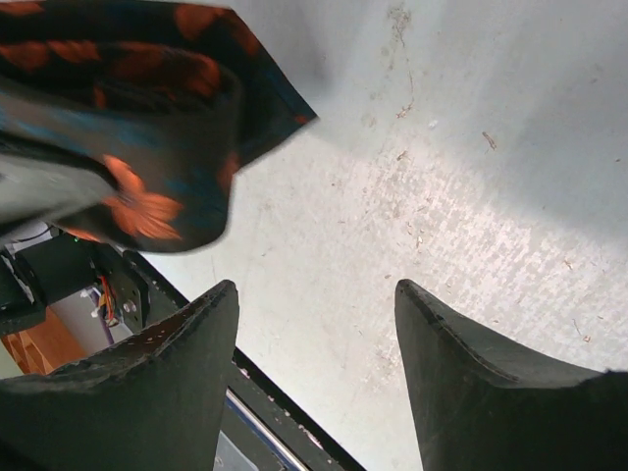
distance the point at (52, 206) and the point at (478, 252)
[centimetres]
16.6 cm
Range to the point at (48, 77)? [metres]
0.141 m
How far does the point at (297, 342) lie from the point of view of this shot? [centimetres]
28.6 cm
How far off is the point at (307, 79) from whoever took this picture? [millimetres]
196 mm
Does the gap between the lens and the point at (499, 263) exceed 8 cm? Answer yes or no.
yes
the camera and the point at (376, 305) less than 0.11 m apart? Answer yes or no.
no
